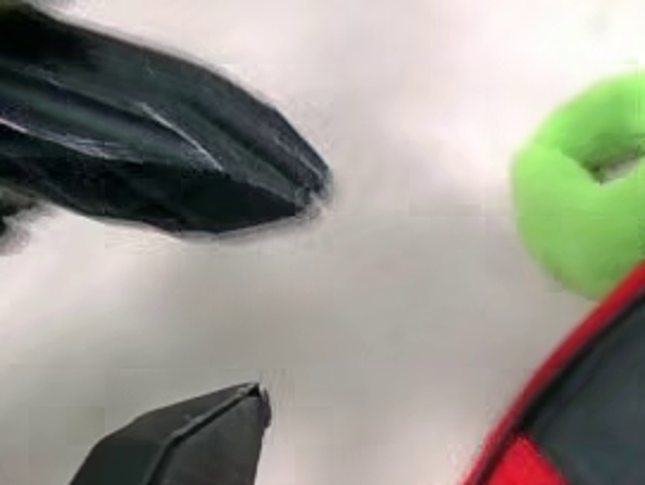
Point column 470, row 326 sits 26.8 centimeters from the camera.
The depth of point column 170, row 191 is 16.9 centimeters.
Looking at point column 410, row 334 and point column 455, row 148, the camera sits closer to point column 410, row 334.
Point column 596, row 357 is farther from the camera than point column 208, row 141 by 4.9 centimeters.
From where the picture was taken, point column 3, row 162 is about 17.5 centimeters away.
